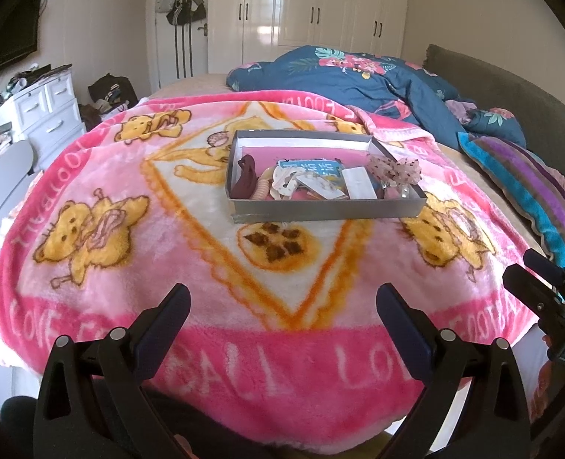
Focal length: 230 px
Between pixel [166, 82] and the pink bear-print fleece blanket @ [208, 359], the one that comes first in depth is the pink bear-print fleece blanket @ [208, 359].
The vector from the pink bear-print fleece blanket @ [208, 359] to pixel [233, 235] has a length of 152 millimetres.
The depth gap between pixel [233, 235] and the farther pixel [289, 46] is 1716 millimetres.
From the lens, pixel [340, 340] is about 193 millimetres away.
Between pixel [202, 108] and pixel [220, 404], the one more in the foreground is pixel [220, 404].
